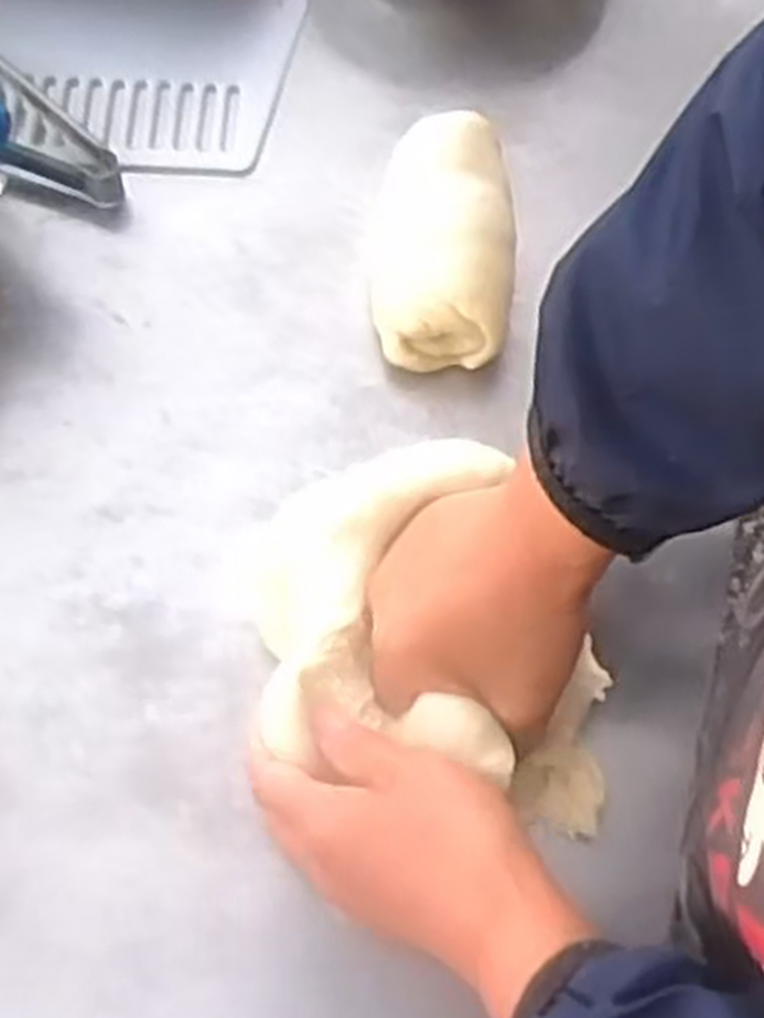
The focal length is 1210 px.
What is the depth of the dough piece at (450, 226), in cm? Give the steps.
Endpoints: (441, 113), (441, 373)
Actual size ≈ 12.2 cm
Apparent size = 373 - 113 = 260 px
Depth = focal length * actual size / apparent size = 1210 * 12.2 / 260 = 56.8 cm
